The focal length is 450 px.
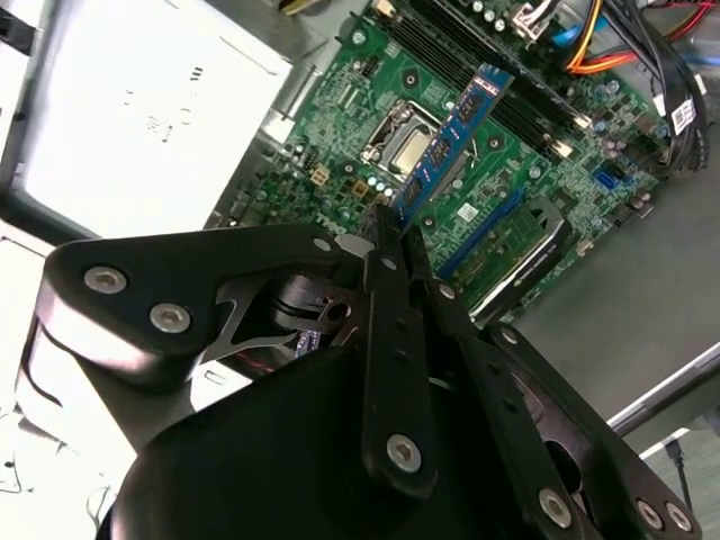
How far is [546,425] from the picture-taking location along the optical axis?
10.4 centimetres

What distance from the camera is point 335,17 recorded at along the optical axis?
29.1cm

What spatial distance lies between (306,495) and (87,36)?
180 mm

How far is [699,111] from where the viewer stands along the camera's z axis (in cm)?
24.6

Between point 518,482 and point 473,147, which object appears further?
point 473,147

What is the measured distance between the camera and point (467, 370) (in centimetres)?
9.3

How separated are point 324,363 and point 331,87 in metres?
0.26

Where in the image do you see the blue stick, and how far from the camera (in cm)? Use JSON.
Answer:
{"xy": [450, 135], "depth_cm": 15.2}

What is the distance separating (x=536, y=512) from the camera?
2.51 inches

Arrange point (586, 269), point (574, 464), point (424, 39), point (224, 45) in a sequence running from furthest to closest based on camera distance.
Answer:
point (586, 269), point (424, 39), point (224, 45), point (574, 464)

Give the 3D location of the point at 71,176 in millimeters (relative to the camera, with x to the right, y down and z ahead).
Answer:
(-124, -39, 190)

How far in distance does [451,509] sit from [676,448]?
55.7cm

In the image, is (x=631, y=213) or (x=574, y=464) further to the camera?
(x=631, y=213)

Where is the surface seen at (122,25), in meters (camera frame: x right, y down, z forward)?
(-0.086, -0.088, 0.161)

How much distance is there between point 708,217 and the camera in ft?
0.93

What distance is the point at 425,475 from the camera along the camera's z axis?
0.06 m

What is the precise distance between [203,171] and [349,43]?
0.519 feet

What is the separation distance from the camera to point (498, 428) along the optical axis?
78 millimetres
